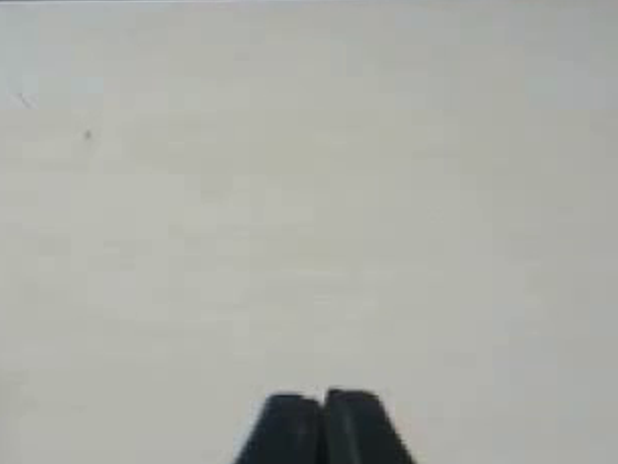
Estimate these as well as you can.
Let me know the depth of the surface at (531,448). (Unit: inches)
13.9 in.

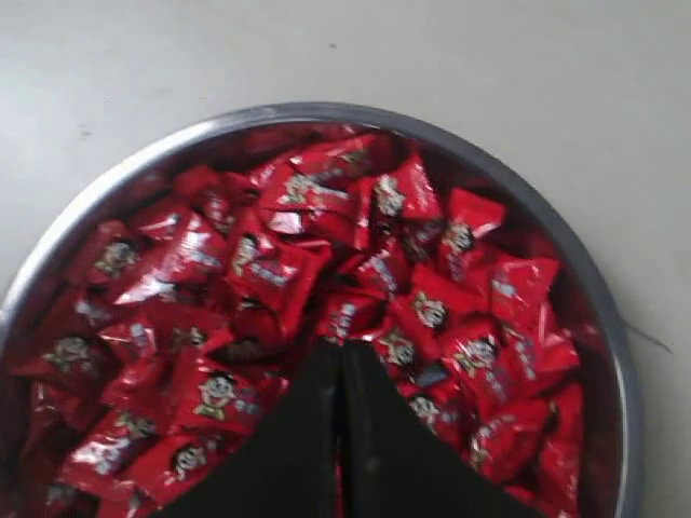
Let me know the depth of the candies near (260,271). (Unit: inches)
7.8 in.

